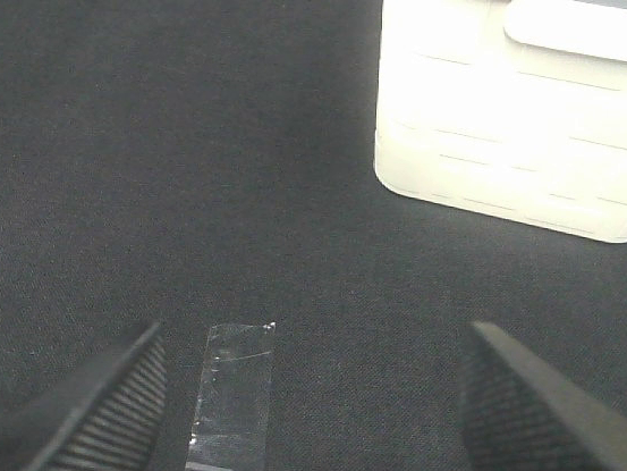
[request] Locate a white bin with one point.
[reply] (527, 100)
